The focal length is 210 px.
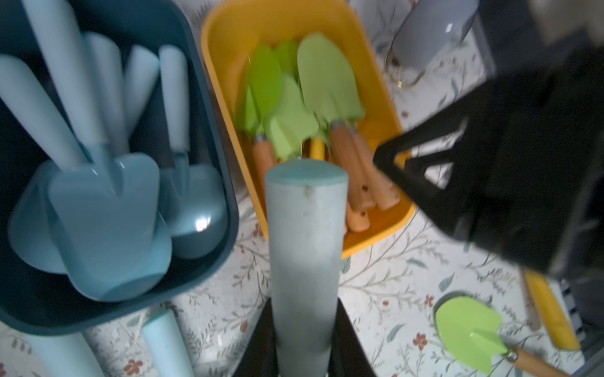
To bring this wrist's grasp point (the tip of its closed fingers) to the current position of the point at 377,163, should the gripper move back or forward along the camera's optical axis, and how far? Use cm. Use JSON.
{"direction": "forward", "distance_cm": 4.8}

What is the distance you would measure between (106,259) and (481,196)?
231mm

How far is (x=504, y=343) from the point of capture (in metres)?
0.28

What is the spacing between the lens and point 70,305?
0.509ft

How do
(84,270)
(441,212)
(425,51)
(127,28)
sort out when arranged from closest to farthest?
(441,212)
(84,270)
(127,28)
(425,51)

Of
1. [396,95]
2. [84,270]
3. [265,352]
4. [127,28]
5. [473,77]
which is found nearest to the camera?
[265,352]

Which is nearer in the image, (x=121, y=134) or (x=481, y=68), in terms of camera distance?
(x=121, y=134)

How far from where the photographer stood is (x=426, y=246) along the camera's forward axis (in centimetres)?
28.2

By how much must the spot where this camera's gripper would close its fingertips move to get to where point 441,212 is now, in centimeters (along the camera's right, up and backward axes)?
(6.1, 4.0, 0.3)

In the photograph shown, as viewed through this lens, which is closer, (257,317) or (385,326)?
(257,317)

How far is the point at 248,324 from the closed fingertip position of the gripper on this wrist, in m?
0.16

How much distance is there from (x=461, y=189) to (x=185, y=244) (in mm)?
216

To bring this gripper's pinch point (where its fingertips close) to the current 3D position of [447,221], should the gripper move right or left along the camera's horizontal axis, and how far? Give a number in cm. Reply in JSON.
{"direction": "right", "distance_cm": 6.1}

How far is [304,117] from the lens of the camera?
0.683ft

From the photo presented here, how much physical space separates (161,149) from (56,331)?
15.2 cm

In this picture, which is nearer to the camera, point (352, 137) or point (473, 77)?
point (352, 137)

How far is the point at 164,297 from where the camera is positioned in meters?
0.15

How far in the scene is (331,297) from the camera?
0.07 meters

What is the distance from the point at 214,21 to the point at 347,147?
0.523 ft

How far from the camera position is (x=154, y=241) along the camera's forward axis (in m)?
0.17

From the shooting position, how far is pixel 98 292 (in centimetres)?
15.2

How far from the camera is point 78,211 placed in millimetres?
163

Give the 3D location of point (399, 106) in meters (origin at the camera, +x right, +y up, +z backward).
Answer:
(0.138, 0.108, -0.300)

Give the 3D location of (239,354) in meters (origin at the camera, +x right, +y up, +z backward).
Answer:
(-0.064, -0.161, -0.218)

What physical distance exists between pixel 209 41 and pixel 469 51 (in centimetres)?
39.5

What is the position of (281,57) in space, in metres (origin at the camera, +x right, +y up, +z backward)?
(-0.023, 0.137, -0.238)

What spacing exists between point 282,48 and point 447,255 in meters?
0.33
